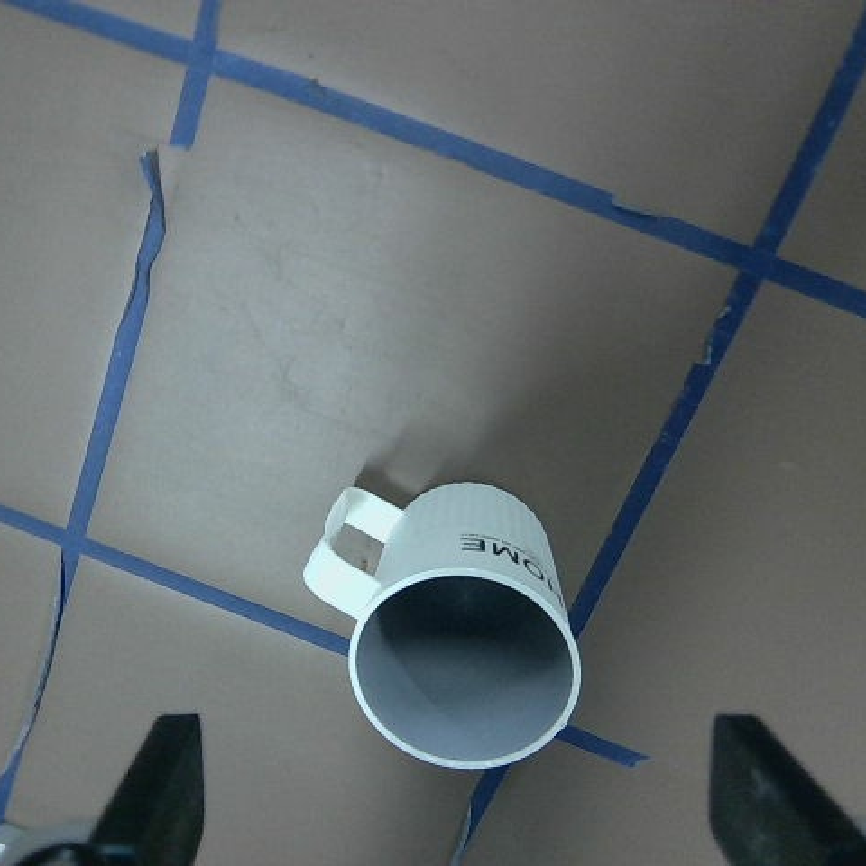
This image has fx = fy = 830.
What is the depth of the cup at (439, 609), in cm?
33.9
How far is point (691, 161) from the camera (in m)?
0.32
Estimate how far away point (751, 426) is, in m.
0.34
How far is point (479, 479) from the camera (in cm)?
36.8
